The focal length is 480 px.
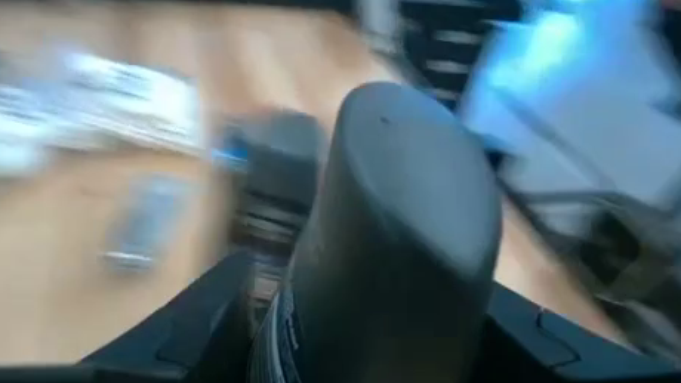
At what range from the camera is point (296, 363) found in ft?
0.240

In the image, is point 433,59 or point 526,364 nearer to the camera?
point 526,364

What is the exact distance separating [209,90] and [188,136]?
0.086m

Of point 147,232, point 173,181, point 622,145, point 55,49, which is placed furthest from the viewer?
point 622,145

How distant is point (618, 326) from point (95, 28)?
0.458m

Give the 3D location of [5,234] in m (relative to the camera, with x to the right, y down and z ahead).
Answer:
(-0.170, 0.022, 0.227)

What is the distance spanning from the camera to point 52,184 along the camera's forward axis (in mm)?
260

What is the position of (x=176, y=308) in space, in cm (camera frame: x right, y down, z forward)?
(-2.5, 1.8, 7.2)

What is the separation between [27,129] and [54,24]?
0.690 feet

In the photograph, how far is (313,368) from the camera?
71 millimetres

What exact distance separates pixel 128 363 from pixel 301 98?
353 millimetres

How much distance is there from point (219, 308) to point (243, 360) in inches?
0.81

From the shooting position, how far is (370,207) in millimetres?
62

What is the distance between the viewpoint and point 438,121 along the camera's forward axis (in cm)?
7.8

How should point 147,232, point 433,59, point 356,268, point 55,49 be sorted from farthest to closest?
point 433,59, point 55,49, point 147,232, point 356,268

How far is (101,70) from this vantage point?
0.997ft

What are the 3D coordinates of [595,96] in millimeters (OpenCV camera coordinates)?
(1120, -420, 2206)

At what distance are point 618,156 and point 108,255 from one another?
228.9 cm

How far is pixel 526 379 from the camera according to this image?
0.220 ft

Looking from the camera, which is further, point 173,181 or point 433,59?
point 433,59

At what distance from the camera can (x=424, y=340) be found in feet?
0.209

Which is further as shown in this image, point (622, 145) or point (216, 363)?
point (622, 145)

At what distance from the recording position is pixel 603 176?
81.89 inches
